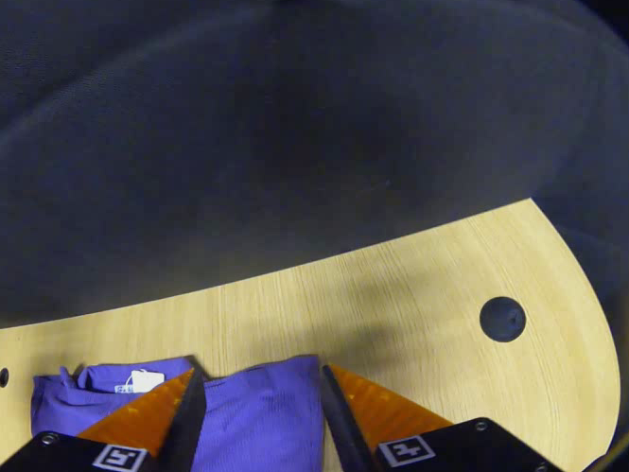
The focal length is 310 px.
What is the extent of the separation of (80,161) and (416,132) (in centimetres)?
20.0

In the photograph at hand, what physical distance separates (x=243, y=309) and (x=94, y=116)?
28.3 centimetres

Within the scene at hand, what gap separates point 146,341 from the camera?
320 millimetres

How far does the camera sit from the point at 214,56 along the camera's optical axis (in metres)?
0.102

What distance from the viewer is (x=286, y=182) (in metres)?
0.197

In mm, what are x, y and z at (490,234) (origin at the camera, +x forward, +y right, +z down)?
(339, 225, -6)

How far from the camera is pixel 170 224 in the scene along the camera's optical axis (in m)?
0.205

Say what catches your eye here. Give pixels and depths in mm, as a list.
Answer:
- garment (254, 461): 202 mm
- white tag (143, 380): 267 mm

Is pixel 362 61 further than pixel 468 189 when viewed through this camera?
No

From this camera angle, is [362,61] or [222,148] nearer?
[362,61]

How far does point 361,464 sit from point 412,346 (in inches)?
8.70

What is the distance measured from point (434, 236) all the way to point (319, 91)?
0.900ft

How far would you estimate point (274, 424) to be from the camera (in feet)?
0.752

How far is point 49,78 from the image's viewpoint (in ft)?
0.246

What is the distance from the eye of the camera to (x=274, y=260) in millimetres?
319

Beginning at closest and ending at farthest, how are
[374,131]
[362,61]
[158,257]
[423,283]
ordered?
[362,61] < [374,131] < [158,257] < [423,283]

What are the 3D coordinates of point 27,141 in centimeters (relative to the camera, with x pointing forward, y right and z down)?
(9.5, -13.9, -6.0)

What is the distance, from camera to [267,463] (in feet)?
0.651
